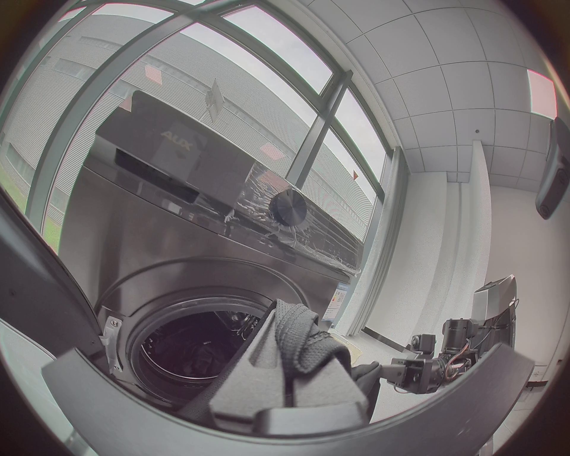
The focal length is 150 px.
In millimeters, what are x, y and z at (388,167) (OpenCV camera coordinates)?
(1613, -929, 2005)

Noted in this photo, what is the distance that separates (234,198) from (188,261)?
0.102 m

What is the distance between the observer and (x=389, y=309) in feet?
5.830

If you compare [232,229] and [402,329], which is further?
[402,329]

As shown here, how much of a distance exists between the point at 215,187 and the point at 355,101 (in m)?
2.214

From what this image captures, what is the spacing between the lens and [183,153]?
153 millimetres

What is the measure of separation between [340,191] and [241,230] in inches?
58.16

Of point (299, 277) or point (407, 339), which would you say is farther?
point (407, 339)

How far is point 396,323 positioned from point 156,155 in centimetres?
267.6

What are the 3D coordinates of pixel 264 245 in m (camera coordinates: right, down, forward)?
(-0.029, 0.027, 0.230)

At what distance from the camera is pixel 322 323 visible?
1.152 ft

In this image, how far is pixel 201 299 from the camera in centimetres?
19.6

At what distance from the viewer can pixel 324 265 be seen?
0.309 meters

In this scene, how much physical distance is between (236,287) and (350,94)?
2255 millimetres

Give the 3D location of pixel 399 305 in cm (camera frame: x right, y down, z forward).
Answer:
(162.0, 110.4, 169.6)

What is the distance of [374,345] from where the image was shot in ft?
4.978

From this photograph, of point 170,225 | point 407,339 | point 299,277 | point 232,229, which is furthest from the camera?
point 407,339

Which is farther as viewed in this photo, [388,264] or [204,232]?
[388,264]

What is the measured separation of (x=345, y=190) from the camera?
1.536 metres

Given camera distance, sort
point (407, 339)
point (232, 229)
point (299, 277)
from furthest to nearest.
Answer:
point (407, 339)
point (299, 277)
point (232, 229)

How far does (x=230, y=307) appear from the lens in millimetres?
217

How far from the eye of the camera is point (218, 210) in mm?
185

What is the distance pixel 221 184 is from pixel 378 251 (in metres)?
2.003
